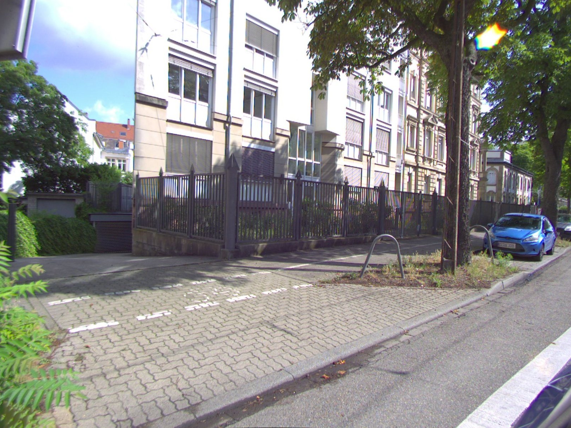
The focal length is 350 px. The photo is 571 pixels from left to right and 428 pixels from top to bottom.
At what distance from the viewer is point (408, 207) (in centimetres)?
1563

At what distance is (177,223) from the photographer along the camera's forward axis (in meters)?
10.6

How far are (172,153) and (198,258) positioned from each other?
6653 mm

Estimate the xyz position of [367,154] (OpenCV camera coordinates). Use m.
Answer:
(5.47, -3.84, 24.01)

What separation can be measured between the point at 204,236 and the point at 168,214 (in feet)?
6.52

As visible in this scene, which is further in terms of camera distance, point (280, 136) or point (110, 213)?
point (110, 213)

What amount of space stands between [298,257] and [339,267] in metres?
1.34

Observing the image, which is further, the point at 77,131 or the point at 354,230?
the point at 77,131

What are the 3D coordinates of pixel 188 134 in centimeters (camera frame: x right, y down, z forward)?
(-391, -309, 1416)

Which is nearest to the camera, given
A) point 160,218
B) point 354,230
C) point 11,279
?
point 11,279

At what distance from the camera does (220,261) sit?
8.06 m

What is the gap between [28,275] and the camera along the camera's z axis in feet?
19.4

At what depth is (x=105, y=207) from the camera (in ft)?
81.8

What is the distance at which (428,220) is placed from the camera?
17.3m

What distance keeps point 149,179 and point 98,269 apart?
18.9ft

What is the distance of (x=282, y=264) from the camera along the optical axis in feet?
26.2

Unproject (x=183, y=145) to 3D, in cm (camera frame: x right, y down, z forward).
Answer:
(-408, -265, 1409)

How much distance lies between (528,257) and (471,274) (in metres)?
6.40

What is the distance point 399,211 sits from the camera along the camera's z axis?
15051mm

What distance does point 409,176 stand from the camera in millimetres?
29338

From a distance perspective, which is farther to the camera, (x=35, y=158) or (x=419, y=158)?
(x=419, y=158)

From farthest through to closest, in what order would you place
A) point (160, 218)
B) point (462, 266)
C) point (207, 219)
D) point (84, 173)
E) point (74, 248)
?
point (84, 173)
point (74, 248)
point (160, 218)
point (207, 219)
point (462, 266)

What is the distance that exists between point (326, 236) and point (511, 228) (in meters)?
6.31
